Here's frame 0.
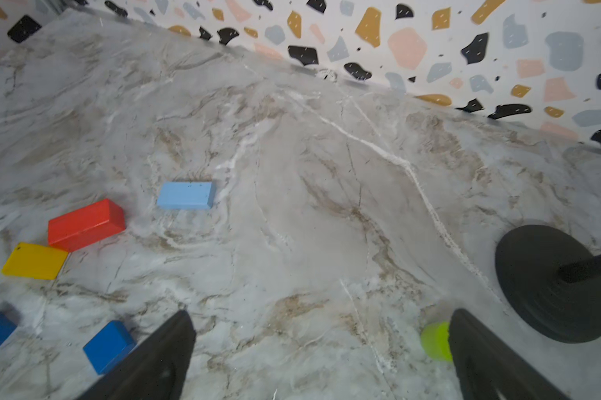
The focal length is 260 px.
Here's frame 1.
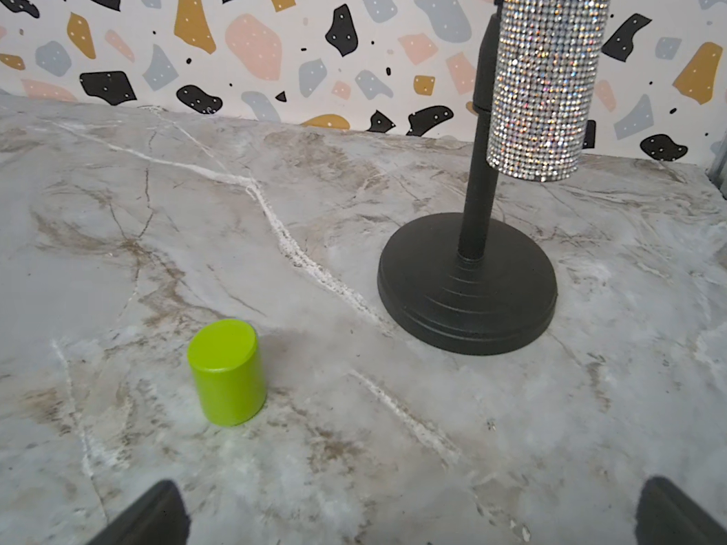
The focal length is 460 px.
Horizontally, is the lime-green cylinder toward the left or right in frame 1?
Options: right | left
left
